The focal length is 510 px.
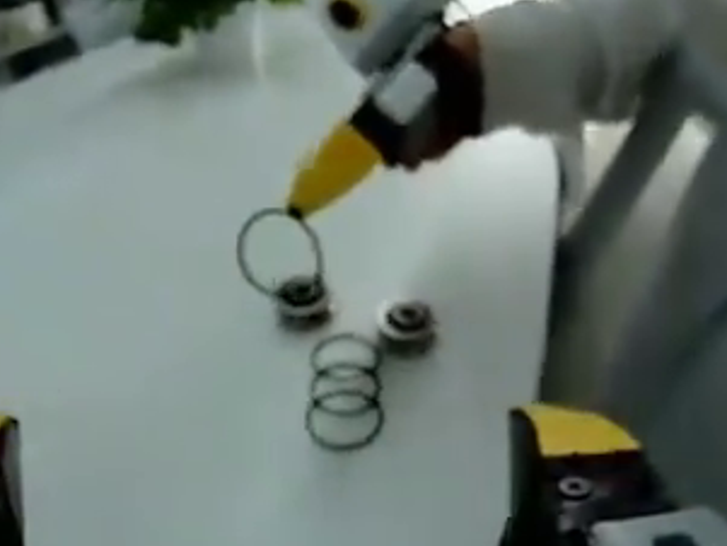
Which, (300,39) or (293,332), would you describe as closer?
(293,332)

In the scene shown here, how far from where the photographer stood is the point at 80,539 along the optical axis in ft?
0.710

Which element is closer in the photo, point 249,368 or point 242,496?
point 242,496

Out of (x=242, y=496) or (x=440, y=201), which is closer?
(x=242, y=496)

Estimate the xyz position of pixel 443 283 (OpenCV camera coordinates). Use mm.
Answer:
(61, 9, 390)

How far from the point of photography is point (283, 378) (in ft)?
1.045

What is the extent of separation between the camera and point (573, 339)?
14.17 inches

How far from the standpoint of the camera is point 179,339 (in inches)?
13.50

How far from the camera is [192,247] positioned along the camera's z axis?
430 mm

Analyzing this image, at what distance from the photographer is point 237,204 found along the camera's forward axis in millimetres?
491

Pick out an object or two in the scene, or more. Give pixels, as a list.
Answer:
- held ring [281, 250]
- loose rings [344, 392]

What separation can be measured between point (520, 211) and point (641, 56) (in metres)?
0.191

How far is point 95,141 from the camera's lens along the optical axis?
0.641 m

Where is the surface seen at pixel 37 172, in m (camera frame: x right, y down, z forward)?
(-0.424, -0.121, 0.565)

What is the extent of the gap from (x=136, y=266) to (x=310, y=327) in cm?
17.0

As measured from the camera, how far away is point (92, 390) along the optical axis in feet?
0.985

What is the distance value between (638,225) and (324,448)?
26.1 cm

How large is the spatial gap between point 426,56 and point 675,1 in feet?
0.682
